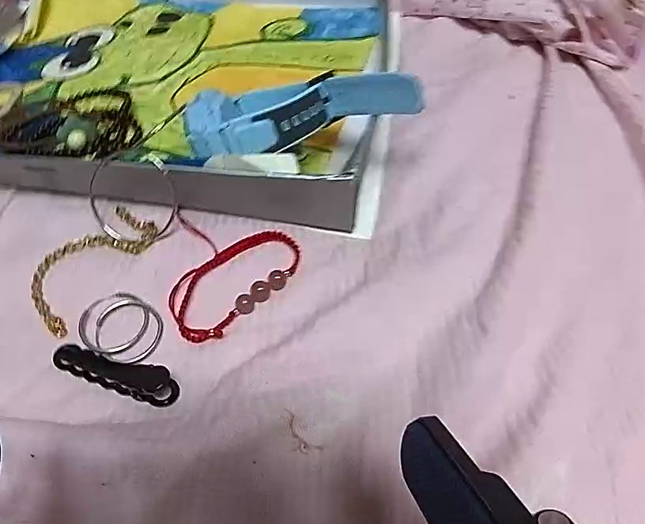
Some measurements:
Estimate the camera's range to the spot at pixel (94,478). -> approximately 5.6 inches
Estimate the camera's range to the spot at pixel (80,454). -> approximately 5.8 inches
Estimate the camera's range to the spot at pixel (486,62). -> approximately 12.4 inches
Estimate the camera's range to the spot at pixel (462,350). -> approximately 7.0 inches
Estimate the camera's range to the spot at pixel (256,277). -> approximately 8.1 inches
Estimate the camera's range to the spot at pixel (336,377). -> approximately 6.8 inches
